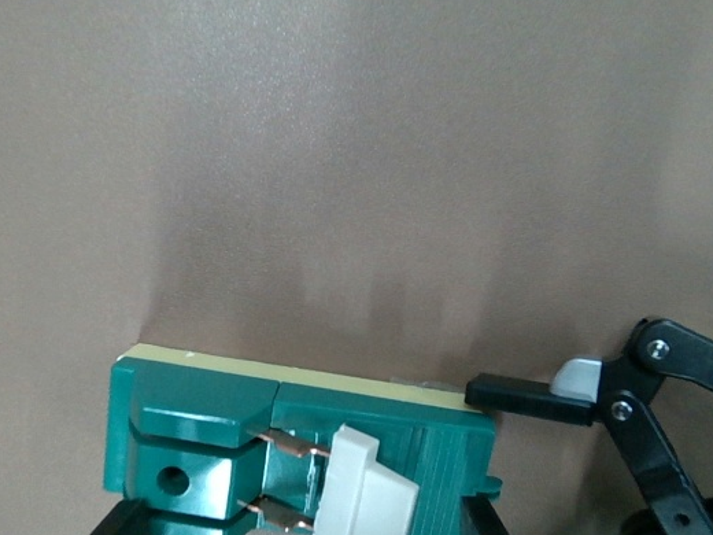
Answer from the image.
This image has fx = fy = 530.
Measure the gap from the fingertips to the copper blades at pixel (288,445). Tell me briefly.
About 2.9 cm.
The white lever at pixel (357,519) is on the left or the right of the end effector? Tell me briefly.
Right for the white lever at pixel (357,519).
How far away from the viewer does the white lever at pixel (357,519) sit? Tell me briefly.
Close to 14.3 cm.
